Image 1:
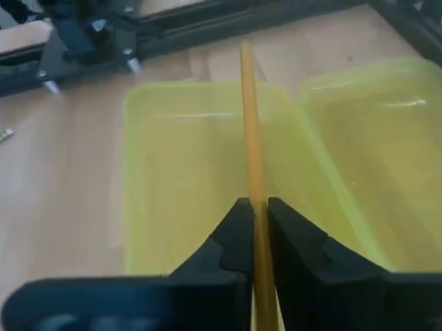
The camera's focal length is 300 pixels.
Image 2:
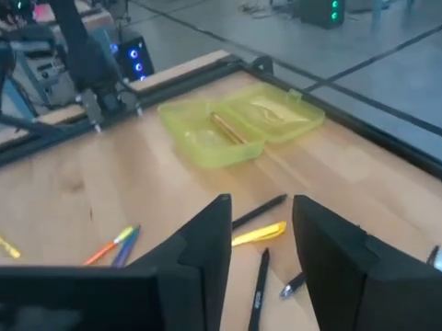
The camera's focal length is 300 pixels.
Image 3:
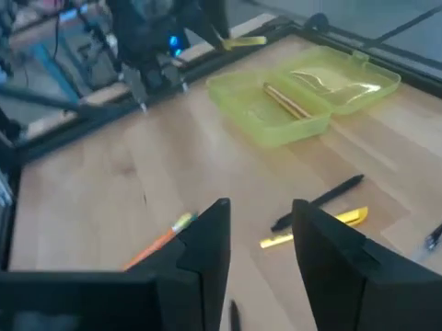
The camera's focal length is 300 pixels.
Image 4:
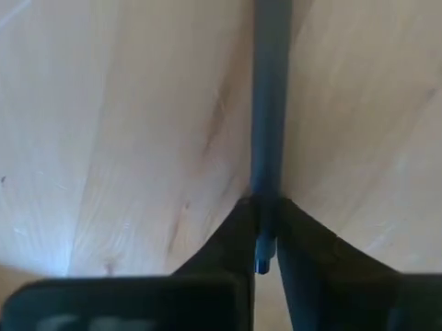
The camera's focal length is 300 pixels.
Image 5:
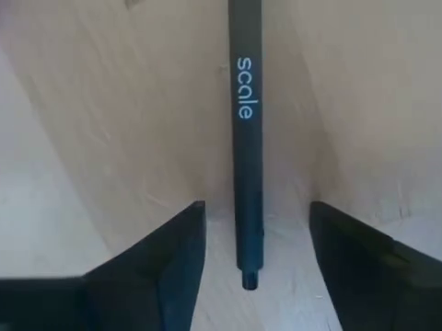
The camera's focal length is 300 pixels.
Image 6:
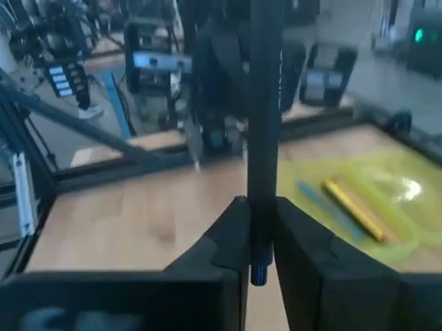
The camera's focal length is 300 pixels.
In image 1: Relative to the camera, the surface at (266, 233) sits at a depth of 3.7 inches.
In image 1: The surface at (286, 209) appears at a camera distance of 3.6 inches.
